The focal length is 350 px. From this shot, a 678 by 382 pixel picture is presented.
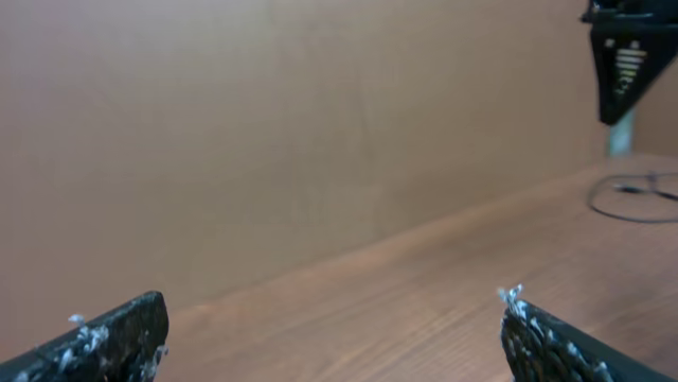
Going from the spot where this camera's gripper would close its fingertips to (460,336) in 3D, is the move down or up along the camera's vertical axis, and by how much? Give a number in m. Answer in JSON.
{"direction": "down", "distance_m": 0.153}

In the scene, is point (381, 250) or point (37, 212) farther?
point (381, 250)

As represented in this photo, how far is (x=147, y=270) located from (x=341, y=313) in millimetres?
341

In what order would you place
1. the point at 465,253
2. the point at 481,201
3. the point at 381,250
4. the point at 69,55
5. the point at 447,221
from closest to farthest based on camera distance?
the point at 69,55, the point at 465,253, the point at 381,250, the point at 447,221, the point at 481,201

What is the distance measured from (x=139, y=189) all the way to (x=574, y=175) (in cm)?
95.0

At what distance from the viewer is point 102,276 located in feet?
1.848

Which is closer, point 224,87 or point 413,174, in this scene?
point 224,87

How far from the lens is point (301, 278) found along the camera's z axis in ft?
2.121

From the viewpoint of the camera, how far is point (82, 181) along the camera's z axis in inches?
20.68

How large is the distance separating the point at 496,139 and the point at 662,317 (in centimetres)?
45.7

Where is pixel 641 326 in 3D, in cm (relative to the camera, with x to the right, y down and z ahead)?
(35.5, 15.9, 40.2)

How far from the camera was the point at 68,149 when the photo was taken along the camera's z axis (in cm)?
51.1

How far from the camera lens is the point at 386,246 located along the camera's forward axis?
0.699m

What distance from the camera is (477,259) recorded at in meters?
0.594

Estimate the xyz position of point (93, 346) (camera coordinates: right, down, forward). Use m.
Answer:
(-0.049, 0.031, 0.067)

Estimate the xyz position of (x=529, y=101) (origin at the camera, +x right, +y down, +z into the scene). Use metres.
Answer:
(0.432, -0.206, 0.784)

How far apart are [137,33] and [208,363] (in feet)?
1.613

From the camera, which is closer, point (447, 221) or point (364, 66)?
point (364, 66)

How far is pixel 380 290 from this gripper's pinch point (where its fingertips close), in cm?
49.2

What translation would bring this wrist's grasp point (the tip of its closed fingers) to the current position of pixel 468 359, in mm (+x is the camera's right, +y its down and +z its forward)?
(153, 165, 310)

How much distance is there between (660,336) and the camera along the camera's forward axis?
384 millimetres

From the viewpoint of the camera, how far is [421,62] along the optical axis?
67.2 centimetres

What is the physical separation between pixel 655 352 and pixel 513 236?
0.947 ft

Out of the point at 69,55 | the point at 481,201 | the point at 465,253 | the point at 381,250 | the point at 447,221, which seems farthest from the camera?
the point at 481,201

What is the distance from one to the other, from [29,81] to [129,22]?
0.159m

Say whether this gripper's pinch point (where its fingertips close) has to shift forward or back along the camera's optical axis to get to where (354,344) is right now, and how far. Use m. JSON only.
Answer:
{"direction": "forward", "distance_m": 0.369}

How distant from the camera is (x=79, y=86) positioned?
498 mm
